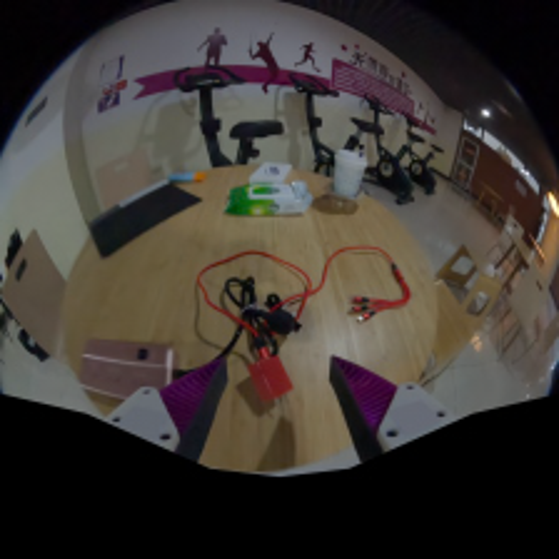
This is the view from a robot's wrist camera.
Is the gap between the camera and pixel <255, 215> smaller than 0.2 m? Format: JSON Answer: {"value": false}
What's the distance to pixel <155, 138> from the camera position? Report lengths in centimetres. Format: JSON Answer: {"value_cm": 135}
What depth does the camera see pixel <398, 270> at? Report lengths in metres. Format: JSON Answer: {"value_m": 0.40}
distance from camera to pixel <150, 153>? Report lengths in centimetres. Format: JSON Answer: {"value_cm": 142}
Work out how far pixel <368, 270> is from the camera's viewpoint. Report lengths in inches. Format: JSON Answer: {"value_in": 16}
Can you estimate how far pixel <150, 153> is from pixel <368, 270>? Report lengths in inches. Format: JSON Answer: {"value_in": 78}
